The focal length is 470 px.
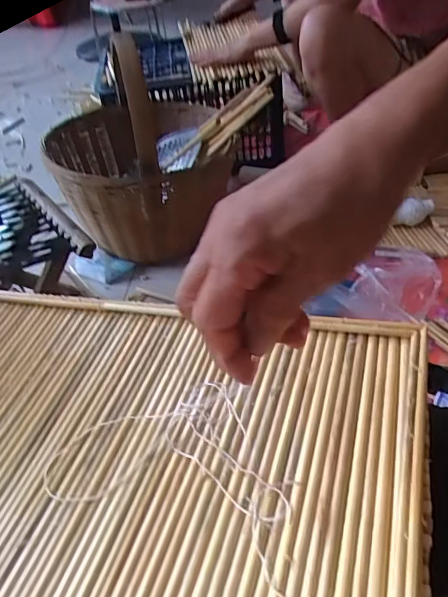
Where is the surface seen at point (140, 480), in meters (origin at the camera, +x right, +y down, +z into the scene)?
(-0.051, 0.111, 0.285)

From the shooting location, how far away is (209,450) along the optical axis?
0.937 ft

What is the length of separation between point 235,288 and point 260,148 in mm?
1060

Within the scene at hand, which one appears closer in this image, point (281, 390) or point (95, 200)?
point (281, 390)

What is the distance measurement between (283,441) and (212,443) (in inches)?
1.72

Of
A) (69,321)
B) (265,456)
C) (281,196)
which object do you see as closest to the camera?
(281,196)

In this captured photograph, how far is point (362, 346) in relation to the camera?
1.069 ft

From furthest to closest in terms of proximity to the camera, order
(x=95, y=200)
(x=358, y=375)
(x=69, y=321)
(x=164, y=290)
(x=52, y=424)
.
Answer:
(x=164, y=290) > (x=95, y=200) > (x=69, y=321) > (x=52, y=424) > (x=358, y=375)

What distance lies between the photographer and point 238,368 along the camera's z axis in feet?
0.76

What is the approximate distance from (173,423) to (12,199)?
0.64 meters

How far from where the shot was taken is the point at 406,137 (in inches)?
8.42

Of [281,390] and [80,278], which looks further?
[80,278]

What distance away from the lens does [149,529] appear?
0.26 meters

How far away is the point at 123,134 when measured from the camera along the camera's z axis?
102.7 centimetres

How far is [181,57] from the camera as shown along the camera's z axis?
1.13m

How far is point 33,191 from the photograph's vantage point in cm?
80.7

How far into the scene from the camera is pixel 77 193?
86.7 centimetres

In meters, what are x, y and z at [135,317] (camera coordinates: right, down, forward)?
(-0.075, 0.016, 0.397)

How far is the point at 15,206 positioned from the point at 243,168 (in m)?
0.58

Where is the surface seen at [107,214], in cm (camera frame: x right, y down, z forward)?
(-22.3, -16.1, 89.2)

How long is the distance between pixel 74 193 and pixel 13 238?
0.17 metres

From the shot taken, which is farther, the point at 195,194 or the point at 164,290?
the point at 164,290

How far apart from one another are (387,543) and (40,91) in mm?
1700
